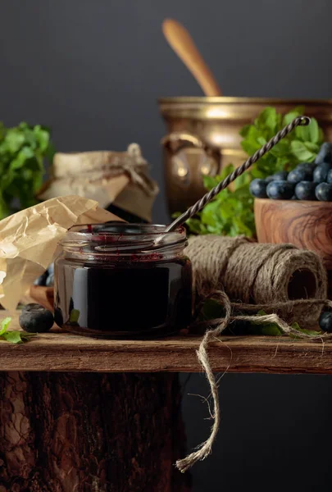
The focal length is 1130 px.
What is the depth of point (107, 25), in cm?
131.2
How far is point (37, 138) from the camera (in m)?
1.019
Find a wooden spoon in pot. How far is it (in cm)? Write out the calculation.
Location: (190, 56)
Endpoints: (166, 19), (216, 95)
Span in the image = √((216 - 166)² + (95 - 19)²) = 91 px
Actual span ≈ 8.7 cm
Distance from the camera = focal length × actual span / span in the image = 1130 × 8.7 / 91 = 108.0 cm
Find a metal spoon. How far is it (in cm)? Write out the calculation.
Location: (230, 179)
Endpoints: (152, 246), (307, 116)
Span in the image = √((307 - 152)² + (246 - 116)²) = 202 px
Actual span ≈ 11.9 cm
Distance from the camera = focal length × actual span / span in the image = 1130 × 11.9 / 202 = 66.6 cm
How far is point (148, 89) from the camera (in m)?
1.332
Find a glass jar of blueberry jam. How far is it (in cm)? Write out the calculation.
Location: (123, 281)
Endpoints: (56, 280), (190, 283)
Span in the image = √((190 - 56)² + (283 - 280)²) = 134 px
Actual span ≈ 7.7 cm
Distance from the camera = focal length × actual span / span in the image = 1130 × 7.7 / 134 = 64.9 cm
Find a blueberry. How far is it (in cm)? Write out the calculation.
Location: (36, 318)
Endpoints: (20, 315), (53, 322)
Span in the image = √((53 - 20)² + (322 - 315)²) = 34 px
Actual span ≈ 2.1 cm
Distance from the camera = focal length × actual span / span in the image = 1130 × 2.1 / 34 = 69.8 cm
